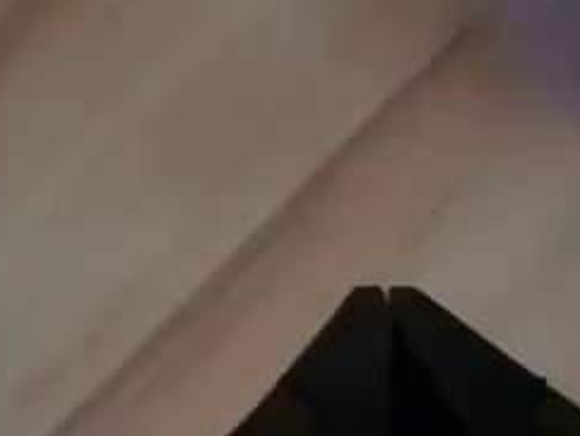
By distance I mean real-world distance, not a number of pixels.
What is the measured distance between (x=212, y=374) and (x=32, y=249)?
0.186 ft

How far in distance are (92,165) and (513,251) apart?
11.6 cm

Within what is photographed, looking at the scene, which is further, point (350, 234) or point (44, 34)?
point (350, 234)

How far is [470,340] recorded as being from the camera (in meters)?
0.086

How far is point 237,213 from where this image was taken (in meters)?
0.197

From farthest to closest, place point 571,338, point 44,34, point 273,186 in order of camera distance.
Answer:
point 571,338, point 273,186, point 44,34

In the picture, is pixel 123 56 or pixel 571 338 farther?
pixel 571 338

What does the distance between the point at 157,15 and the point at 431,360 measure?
0.126 meters

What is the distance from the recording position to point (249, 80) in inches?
7.44

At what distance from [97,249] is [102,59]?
0.046 m

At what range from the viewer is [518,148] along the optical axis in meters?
0.209

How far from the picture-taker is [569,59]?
0.673ft

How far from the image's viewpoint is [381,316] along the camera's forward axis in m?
0.093

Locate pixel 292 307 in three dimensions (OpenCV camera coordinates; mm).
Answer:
(1, 23, 208)

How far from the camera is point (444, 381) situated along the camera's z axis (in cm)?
7.5

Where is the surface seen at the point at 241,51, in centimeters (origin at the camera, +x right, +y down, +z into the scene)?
(-1.1, -4.0, 18.7)

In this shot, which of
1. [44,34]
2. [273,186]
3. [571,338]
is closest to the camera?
[44,34]

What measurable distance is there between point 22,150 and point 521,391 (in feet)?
0.463

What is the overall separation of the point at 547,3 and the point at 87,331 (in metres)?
0.145

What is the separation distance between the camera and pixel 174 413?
20.9cm

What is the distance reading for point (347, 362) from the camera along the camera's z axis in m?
0.079

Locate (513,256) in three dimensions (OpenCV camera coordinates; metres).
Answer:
(0.063, 0.011, 0.218)
